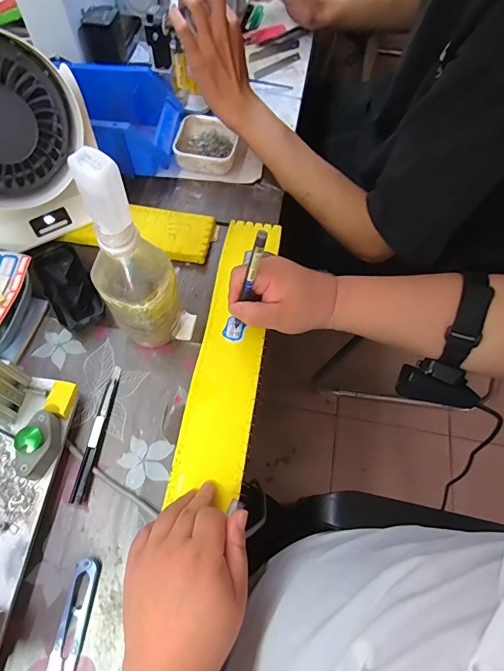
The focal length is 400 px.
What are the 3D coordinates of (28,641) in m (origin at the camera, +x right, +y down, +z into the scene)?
(-0.186, 0.256, 0.304)

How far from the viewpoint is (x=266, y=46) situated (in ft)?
2.231

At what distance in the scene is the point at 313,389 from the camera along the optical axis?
3.623 feet

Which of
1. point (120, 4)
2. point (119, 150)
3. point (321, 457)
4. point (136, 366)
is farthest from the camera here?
point (321, 457)

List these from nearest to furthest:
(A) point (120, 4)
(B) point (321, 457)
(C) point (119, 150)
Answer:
(C) point (119, 150) → (A) point (120, 4) → (B) point (321, 457)

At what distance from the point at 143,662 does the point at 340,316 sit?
1.050 ft

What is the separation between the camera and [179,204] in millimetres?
518

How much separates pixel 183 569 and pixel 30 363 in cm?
28.3

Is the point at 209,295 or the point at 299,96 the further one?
the point at 299,96

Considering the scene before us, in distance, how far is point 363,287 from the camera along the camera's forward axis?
0.395 metres

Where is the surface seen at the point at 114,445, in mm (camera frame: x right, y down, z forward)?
(-137, 110, 380)

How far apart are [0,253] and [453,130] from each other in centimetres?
47.4

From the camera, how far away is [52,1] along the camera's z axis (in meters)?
0.488

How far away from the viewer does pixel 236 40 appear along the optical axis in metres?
0.479

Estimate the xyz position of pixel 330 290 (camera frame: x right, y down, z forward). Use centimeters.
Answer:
(7.4, -4.2, 39.2)

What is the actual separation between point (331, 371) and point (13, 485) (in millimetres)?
889

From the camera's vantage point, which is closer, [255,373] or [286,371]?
[255,373]

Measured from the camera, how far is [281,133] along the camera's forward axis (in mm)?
514

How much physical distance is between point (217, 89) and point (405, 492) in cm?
94.2

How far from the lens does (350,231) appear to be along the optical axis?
0.517 metres

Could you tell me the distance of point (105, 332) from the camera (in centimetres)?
43.5

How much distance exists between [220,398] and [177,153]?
13.01 inches

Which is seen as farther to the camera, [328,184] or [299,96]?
[299,96]
